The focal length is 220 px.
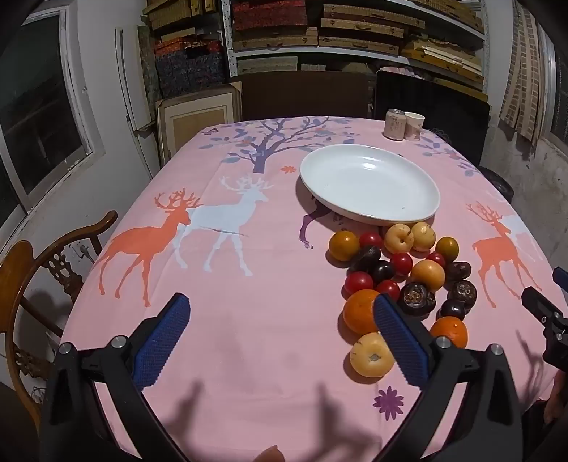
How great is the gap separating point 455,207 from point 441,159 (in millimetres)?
238

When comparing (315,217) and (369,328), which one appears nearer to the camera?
(369,328)

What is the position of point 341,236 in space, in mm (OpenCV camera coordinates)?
(68, 7, 257)

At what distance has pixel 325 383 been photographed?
164 mm

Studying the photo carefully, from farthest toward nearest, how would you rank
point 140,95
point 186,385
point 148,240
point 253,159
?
point 140,95 > point 253,159 > point 148,240 > point 186,385

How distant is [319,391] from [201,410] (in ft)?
0.358

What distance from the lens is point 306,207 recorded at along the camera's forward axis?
0.348 metres

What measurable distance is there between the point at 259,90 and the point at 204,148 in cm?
95.0

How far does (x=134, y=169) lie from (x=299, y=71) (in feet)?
4.130

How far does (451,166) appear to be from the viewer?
1.477 ft

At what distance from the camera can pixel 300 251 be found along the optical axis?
0.933 feet

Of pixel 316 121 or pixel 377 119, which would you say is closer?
pixel 316 121

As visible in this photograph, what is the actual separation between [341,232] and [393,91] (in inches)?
51.76

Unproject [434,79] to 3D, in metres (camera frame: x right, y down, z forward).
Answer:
(1.080, -1.090, 1.034)

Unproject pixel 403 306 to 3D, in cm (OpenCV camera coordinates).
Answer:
(12.7, 7.9, 20.1)

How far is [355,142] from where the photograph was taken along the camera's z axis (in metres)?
0.548

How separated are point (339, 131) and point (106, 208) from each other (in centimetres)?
130.0

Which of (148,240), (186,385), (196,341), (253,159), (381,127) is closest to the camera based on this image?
(186,385)

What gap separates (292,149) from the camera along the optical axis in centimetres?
50.7

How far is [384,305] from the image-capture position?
9.1cm

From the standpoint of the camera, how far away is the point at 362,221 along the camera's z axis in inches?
11.35

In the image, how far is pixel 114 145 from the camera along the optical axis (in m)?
1.007

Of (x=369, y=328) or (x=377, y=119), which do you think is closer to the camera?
(x=369, y=328)
